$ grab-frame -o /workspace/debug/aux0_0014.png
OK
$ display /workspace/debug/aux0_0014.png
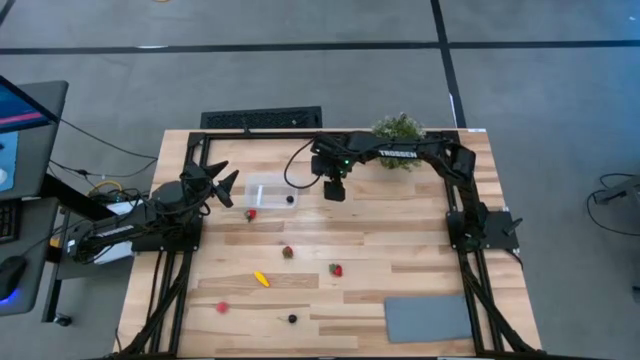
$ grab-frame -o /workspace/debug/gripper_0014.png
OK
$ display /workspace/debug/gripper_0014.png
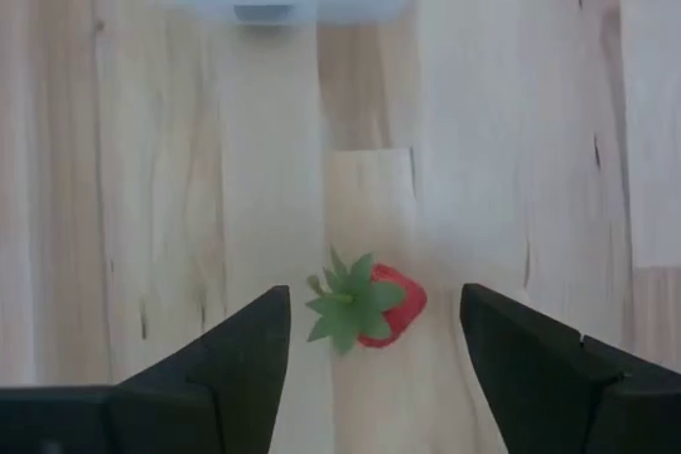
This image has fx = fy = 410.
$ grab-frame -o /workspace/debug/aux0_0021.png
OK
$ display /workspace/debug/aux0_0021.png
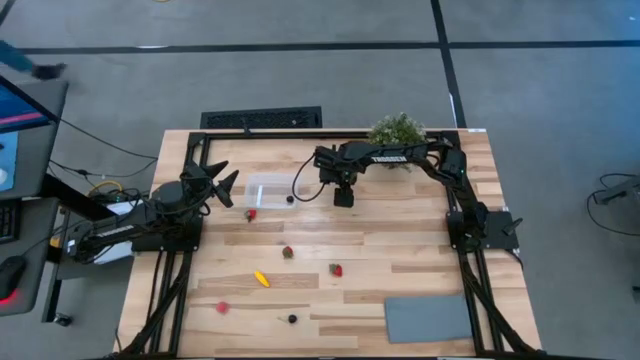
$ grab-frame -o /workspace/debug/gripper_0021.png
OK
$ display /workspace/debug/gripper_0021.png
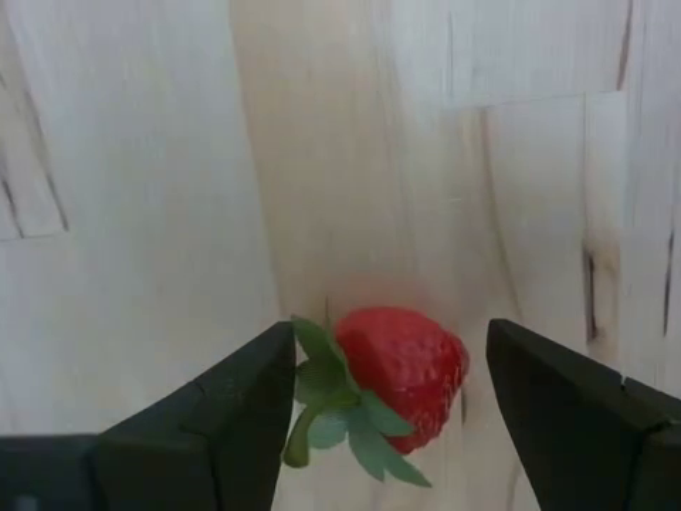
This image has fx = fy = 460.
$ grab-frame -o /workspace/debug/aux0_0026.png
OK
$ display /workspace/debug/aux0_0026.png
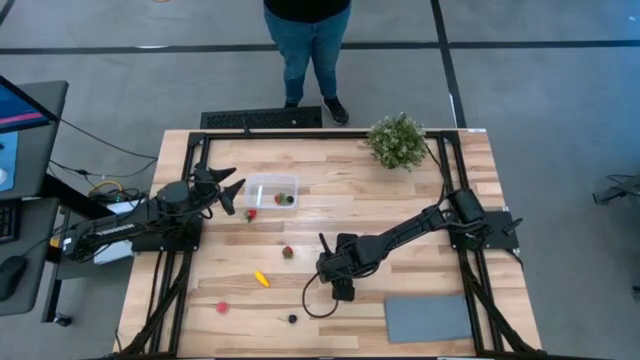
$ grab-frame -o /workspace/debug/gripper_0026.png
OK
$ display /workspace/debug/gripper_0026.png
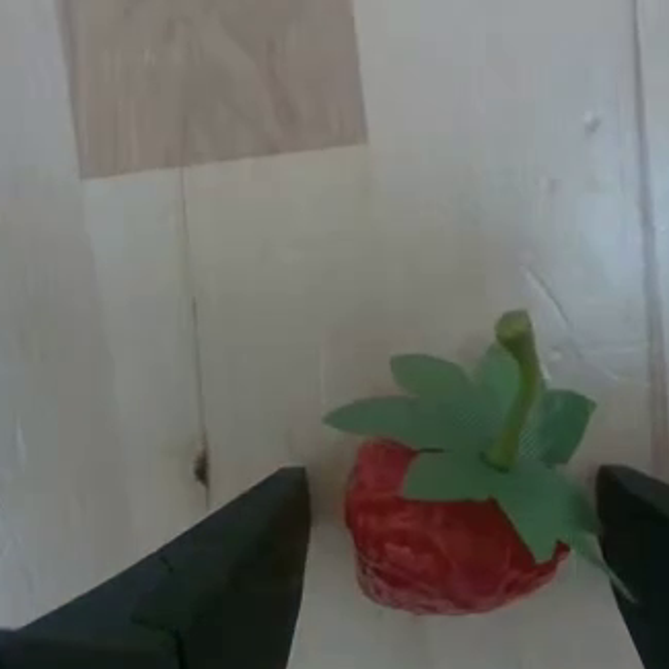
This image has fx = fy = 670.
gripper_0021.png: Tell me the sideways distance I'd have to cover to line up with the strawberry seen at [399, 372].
right 1 mm
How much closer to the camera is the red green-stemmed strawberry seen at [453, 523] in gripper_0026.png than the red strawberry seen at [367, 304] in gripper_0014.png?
72 mm
